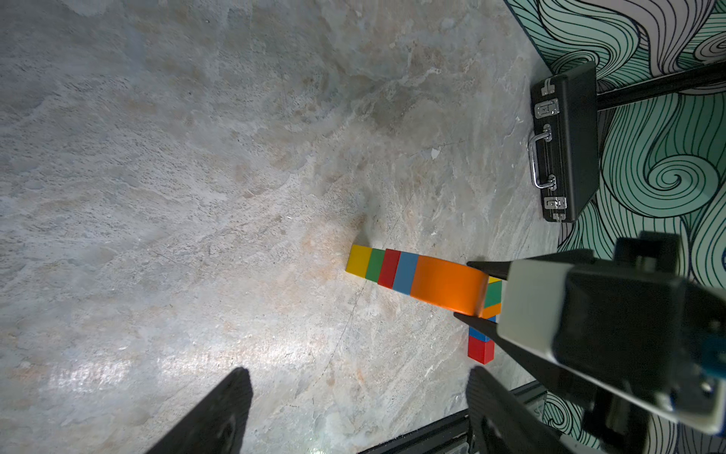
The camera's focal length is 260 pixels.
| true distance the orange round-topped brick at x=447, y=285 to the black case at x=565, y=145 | 54.9cm |
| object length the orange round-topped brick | 5.2cm |
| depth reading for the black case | 53.5cm |
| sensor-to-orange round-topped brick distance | 18.7cm |
